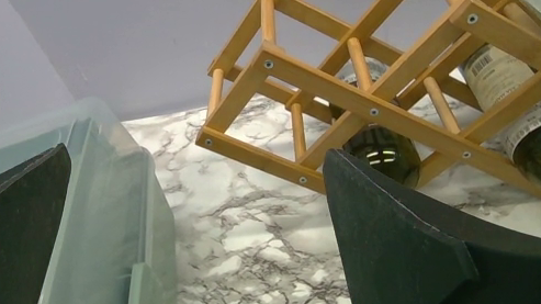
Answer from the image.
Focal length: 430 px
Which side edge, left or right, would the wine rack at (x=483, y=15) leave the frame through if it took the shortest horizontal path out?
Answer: right
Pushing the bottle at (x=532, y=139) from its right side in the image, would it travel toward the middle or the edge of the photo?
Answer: the middle
